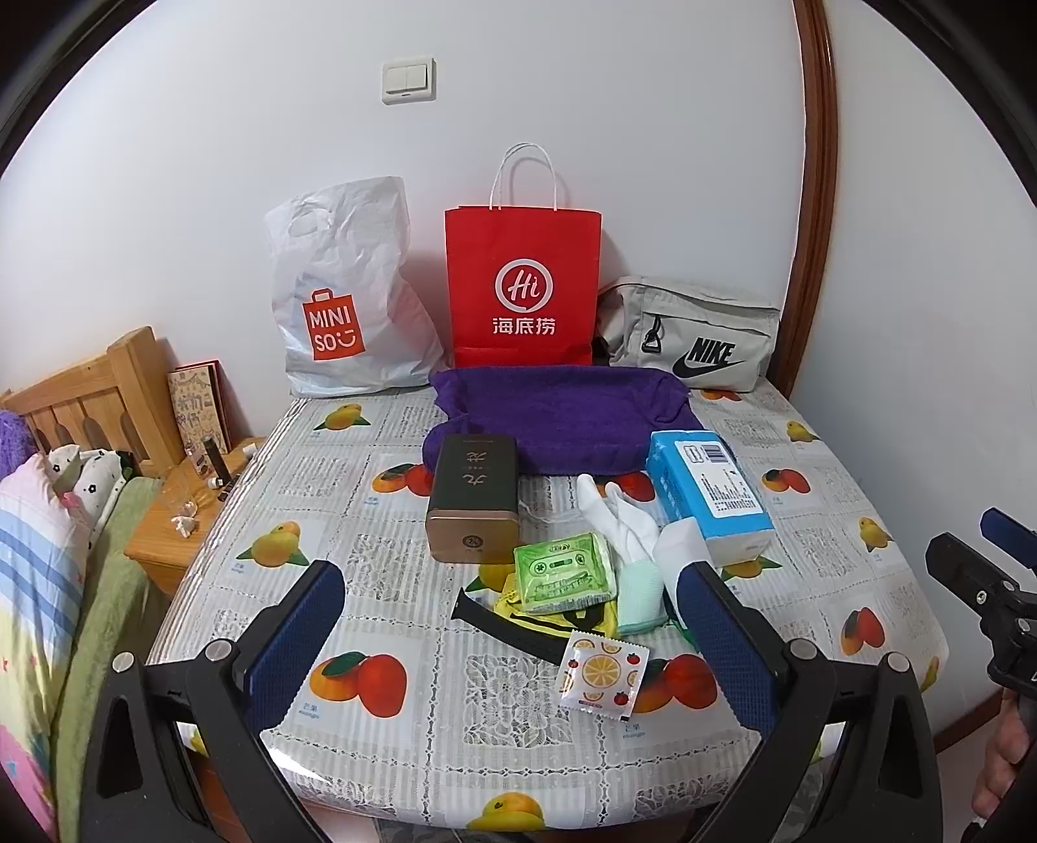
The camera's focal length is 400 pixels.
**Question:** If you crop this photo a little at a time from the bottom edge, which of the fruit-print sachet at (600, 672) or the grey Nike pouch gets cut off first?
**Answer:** the fruit-print sachet

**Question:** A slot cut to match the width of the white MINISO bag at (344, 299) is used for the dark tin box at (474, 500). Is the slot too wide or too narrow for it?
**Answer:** too wide

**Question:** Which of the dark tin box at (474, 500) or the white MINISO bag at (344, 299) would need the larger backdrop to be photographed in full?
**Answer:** the white MINISO bag

